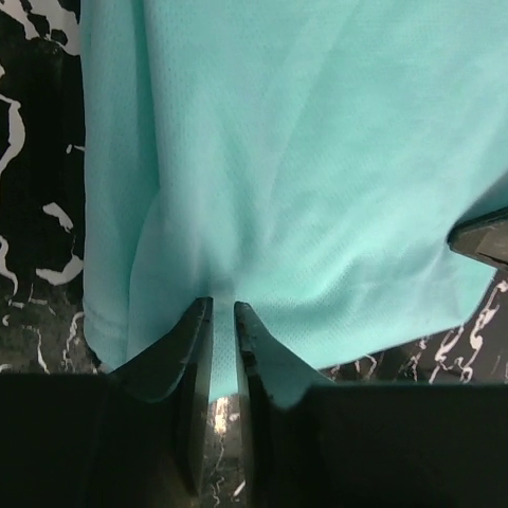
Q: Compute the lateral displacement of the cloth near 311,180 from the center of the fingertips. (Unit: metres)
A: 0.033 metres to the right
Q: Does the TCP fall short of the cloth near 311,180 after 0.02 metres along its heading? Reply YES or NO.
A: YES
